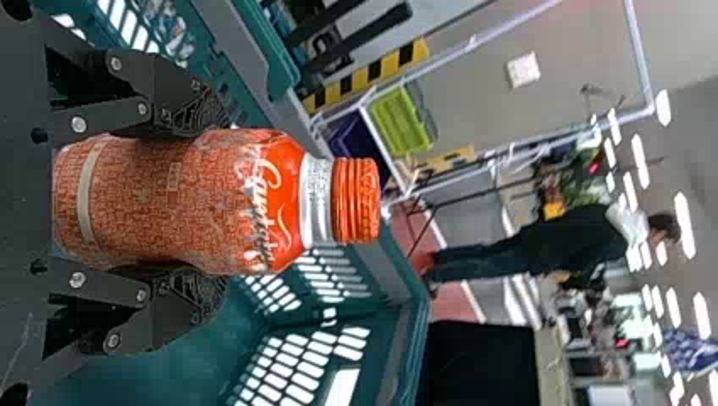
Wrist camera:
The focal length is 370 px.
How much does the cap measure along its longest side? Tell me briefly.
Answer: Around 3 cm long.
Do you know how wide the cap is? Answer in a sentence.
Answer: That'd be about 2 cm.
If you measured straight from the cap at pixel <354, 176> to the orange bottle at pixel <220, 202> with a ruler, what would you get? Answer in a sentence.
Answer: It's about 5 cm.
